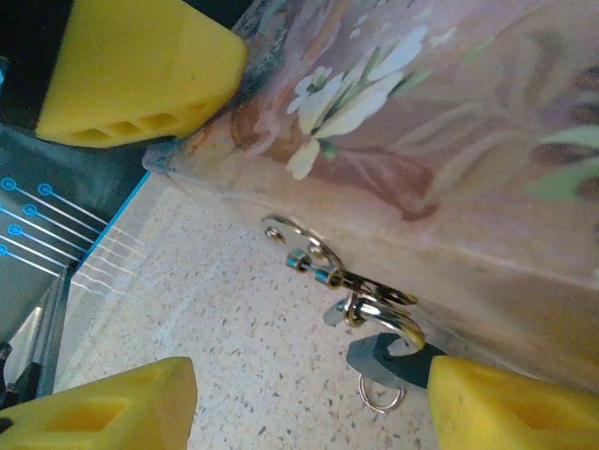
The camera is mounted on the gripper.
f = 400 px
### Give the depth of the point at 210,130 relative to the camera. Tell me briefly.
Maybe 11.7 cm.

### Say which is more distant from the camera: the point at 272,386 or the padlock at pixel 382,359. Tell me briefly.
Looks like the point at 272,386.

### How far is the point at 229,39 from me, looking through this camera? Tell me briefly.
10.2 cm or so.

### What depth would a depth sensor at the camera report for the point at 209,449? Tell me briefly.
17.4 cm from the camera.

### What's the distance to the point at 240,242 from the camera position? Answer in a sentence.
It's roughly 25.7 cm from the lens.

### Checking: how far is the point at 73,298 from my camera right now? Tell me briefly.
Depth: 48.8 cm.

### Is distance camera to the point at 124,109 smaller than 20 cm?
Yep.

